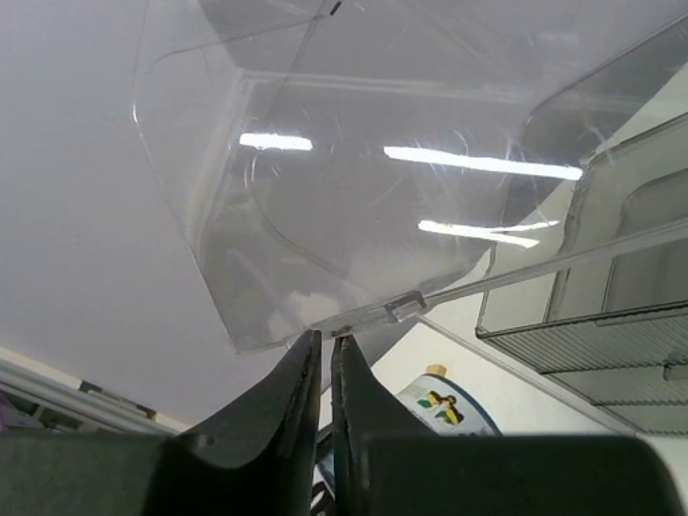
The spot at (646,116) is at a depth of 26.3 centimetres.
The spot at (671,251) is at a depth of 27.4 centimetres.
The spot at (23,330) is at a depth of 79.1 centimetres.
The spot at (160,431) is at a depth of 87.8 centimetres.
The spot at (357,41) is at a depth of 25.5 centimetres.
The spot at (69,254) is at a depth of 70.9 centimetres.
